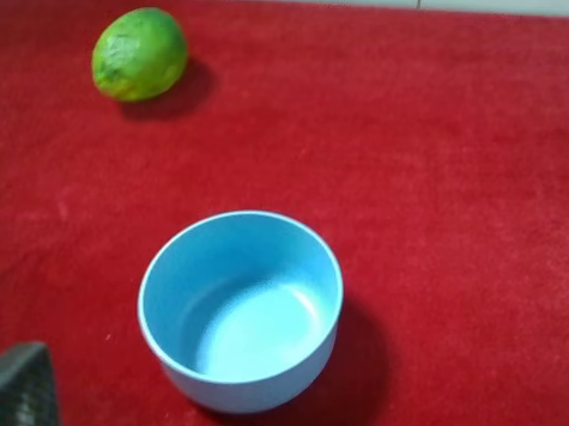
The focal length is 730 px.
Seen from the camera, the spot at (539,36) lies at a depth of 64.2 centimeters.
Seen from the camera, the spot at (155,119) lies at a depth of 59.0 centimeters.
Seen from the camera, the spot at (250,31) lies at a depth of 66.0 centimeters.
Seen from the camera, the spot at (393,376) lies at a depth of 43.8 centimeters.
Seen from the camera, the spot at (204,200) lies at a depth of 53.3 centimeters.
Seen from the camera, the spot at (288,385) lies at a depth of 40.0 centimeters.
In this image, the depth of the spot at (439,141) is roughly 56.3 centimeters.
